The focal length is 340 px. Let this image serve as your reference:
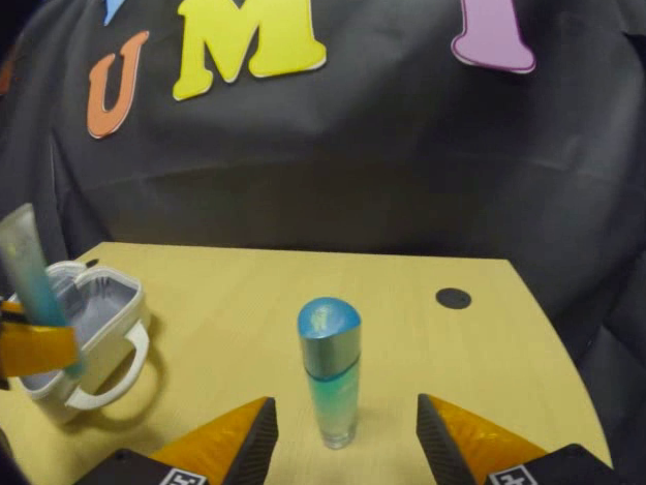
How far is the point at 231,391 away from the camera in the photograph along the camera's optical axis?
13.12 inches

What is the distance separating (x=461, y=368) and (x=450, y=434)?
0.934 feet

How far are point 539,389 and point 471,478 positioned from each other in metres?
0.32

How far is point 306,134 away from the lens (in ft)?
2.01

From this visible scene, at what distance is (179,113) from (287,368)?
0.63 meters

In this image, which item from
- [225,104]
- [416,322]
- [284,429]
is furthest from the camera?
[225,104]

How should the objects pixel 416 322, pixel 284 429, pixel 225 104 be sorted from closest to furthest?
1. pixel 284 429
2. pixel 416 322
3. pixel 225 104

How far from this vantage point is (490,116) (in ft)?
1.72

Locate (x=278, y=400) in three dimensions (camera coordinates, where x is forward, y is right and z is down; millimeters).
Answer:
(319, -49, 186)

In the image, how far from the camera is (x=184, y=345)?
41.5 centimetres

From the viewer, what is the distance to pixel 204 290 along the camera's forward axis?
0.56 metres

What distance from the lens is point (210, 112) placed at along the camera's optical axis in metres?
0.63

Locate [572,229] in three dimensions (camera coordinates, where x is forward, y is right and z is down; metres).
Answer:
(0.562, 0.507, -0.050)

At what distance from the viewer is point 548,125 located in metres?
0.50

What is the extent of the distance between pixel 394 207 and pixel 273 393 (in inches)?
17.49

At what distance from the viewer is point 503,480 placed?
0.06 meters

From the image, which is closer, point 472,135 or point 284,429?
point 284,429

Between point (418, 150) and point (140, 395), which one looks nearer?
point (140, 395)

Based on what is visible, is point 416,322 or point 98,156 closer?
point 416,322

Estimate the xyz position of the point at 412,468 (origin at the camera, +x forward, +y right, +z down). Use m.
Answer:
(0.224, 0.077, 0.220)

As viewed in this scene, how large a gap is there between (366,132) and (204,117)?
1.104 ft

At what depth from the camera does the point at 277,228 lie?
710 mm

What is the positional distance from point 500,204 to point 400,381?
17.33 inches
